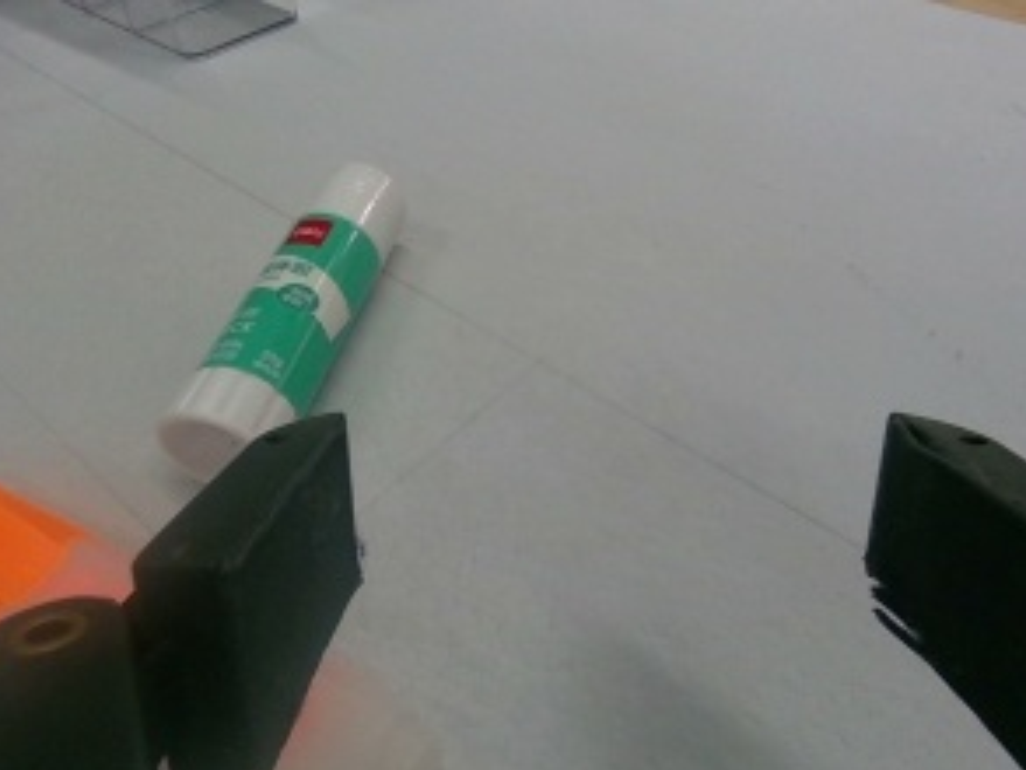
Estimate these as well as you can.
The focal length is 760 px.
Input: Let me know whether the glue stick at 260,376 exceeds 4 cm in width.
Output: No.
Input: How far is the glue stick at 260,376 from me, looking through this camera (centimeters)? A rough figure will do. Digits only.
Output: 16
